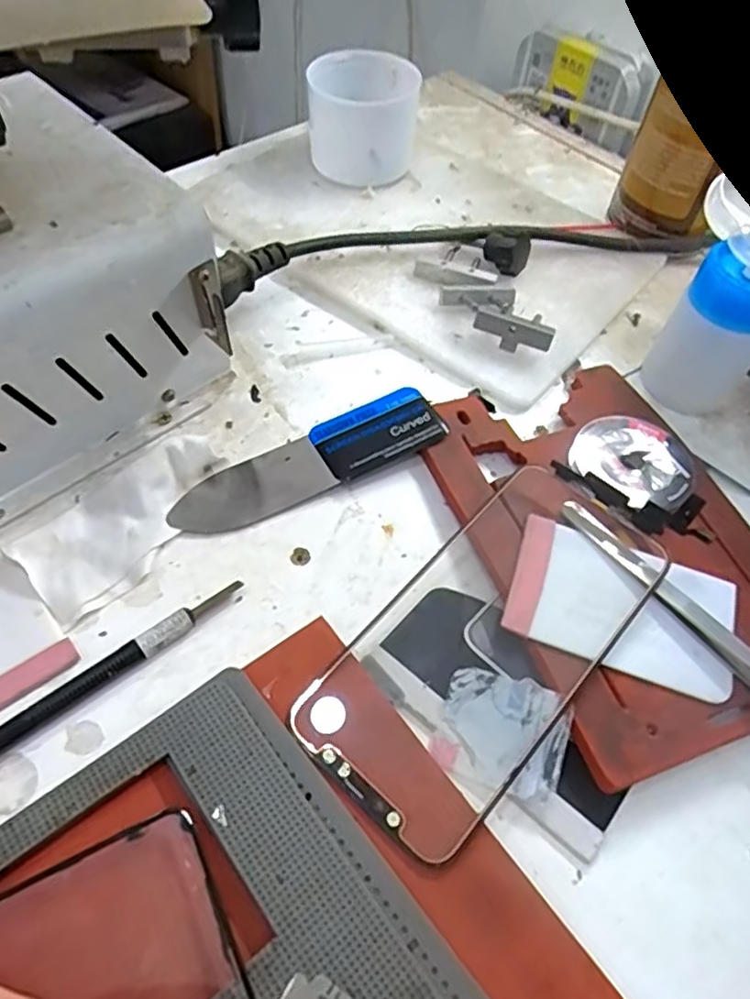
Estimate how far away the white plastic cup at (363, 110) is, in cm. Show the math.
Edge pixels: (363, 49), (363, 188)
True size parallel to the image plane ≈ 8.4 cm
Size in pixels = 188 - 49 = 139 px
Focal length ≈ 660 px
Distance = focal length × true size / size in pixels = 660 × 8.4 / 139 = 39.9 cm
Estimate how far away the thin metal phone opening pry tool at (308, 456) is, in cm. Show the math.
Edge pixels: (171, 527), (434, 408)
True size parallel to the image plane ≈ 12.1 cm
Size in pixels = √((434 - 171)² + (527 - 408)²) = 289 px
Distance = focal length × true size / size in pixels = 660 × 12.1 / 289 = 27.6 cm
